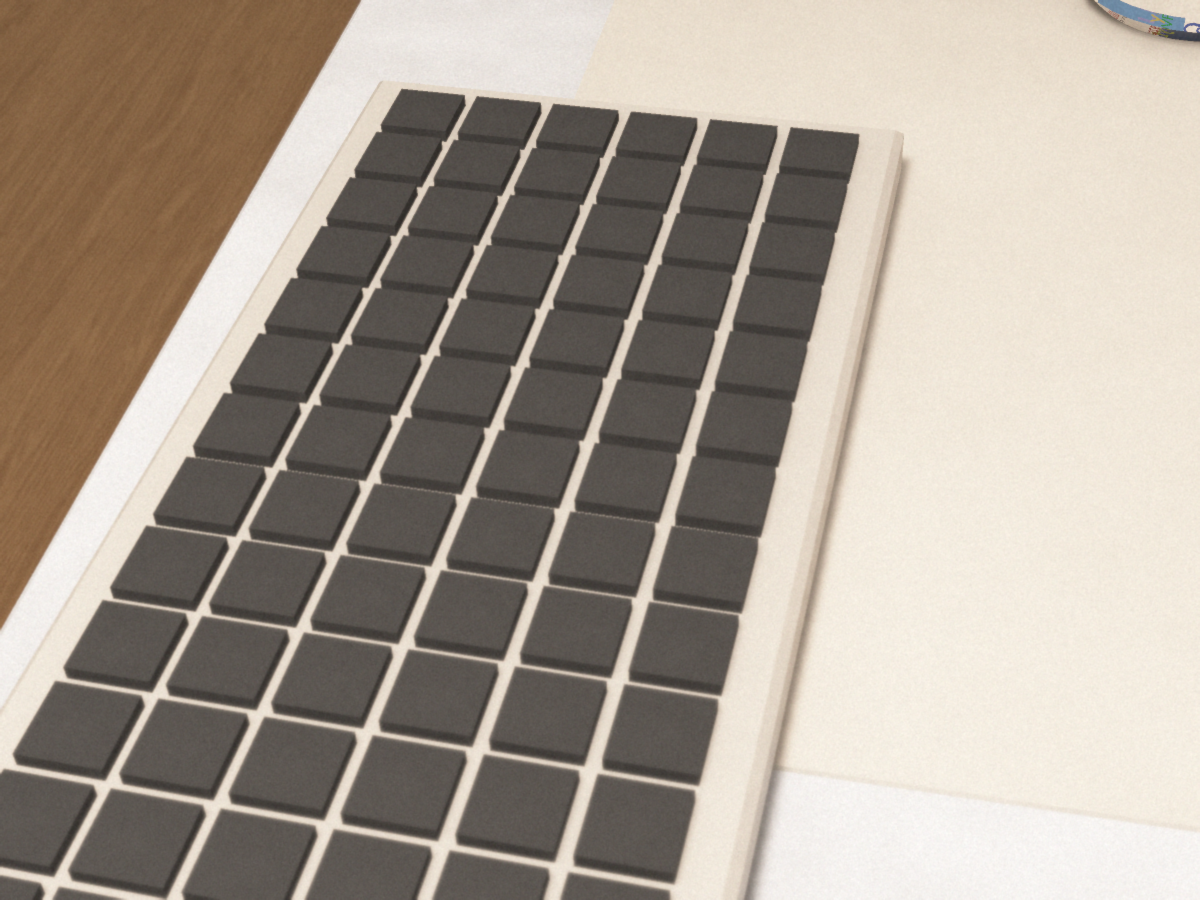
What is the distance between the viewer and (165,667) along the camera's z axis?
1.057 ft

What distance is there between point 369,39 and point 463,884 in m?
0.287

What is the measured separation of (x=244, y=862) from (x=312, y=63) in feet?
5.530

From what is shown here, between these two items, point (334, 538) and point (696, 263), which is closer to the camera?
point (334, 538)

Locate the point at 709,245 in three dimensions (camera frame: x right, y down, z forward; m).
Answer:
(0.024, -0.044, 0.401)

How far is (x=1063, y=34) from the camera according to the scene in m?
0.491

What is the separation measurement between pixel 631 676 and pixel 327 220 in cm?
14.9

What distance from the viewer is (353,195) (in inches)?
16.52

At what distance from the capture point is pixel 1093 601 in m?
0.344

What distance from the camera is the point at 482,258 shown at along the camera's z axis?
0.400m

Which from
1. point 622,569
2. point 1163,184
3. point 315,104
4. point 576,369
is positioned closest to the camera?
point 622,569

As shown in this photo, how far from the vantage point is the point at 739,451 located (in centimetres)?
35.3

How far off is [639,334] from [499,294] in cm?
3.3

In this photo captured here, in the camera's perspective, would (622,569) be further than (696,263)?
No

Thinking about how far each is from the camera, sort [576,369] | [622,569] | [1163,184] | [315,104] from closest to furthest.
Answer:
[622,569] → [576,369] → [1163,184] → [315,104]

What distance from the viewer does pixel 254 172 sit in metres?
1.754

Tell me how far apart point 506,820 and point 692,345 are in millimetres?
120

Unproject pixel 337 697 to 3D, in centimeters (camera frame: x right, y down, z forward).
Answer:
(-4.4, 4.1, 31.2)

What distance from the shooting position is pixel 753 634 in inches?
12.71

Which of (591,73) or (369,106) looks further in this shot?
(591,73)

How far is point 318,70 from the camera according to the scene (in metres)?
1.884

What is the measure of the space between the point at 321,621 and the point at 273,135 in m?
1.534

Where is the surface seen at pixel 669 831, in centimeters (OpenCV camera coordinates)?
(1.1, 5.9, 29.0)
